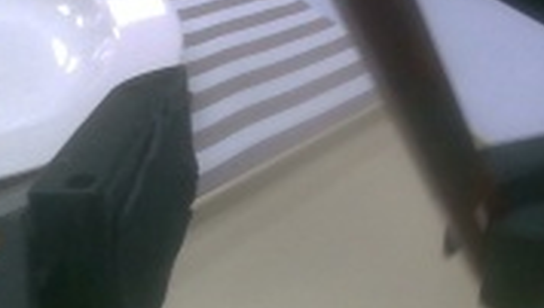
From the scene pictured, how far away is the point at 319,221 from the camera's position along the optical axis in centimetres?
28.9

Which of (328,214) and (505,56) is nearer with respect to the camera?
(328,214)

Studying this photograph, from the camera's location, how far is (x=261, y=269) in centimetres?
26.3

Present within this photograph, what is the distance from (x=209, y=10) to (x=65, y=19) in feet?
0.312

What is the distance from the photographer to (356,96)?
0.372 m

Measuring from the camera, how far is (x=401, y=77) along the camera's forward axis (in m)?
0.109

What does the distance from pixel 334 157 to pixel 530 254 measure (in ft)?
0.650

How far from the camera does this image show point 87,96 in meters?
0.288

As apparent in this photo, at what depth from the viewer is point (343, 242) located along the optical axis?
0.930 ft

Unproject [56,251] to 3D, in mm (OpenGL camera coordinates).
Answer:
(-22, -10, -72)

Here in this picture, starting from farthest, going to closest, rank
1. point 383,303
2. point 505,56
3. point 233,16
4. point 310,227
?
point 505,56 → point 233,16 → point 310,227 → point 383,303

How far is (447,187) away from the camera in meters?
0.124

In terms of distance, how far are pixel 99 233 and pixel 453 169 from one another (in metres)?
0.072

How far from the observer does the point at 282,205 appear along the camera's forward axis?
290 millimetres

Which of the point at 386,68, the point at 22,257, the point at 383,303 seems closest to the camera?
the point at 22,257

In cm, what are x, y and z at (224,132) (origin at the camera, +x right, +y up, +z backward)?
(-2.2, 1.1, -32.1)

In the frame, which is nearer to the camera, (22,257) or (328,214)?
(22,257)

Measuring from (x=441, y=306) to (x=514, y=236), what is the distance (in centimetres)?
15.5

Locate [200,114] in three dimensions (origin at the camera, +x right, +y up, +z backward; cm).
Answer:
(-3.5, 2.0, -32.7)

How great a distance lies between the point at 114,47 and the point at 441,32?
9.62 inches

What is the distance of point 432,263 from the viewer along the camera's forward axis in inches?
11.30

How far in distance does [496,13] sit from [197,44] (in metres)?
0.259
